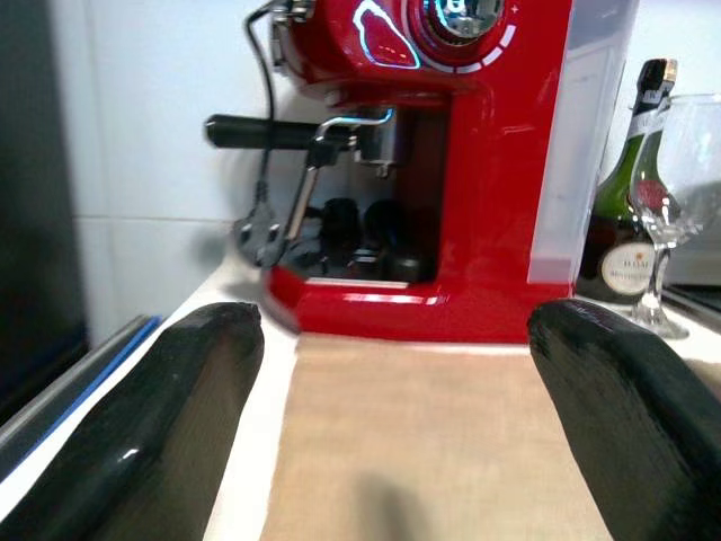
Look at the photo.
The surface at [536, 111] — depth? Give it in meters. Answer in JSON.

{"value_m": 0.296}

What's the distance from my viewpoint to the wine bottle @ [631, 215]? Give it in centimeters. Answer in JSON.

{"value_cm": 42.5}

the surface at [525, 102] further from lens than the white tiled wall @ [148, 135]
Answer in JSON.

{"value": false}

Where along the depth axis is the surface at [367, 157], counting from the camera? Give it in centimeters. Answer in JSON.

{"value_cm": 37.2}

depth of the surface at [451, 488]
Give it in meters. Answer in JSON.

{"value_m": 0.191}

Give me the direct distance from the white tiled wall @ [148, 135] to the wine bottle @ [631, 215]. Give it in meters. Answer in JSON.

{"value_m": 0.498}

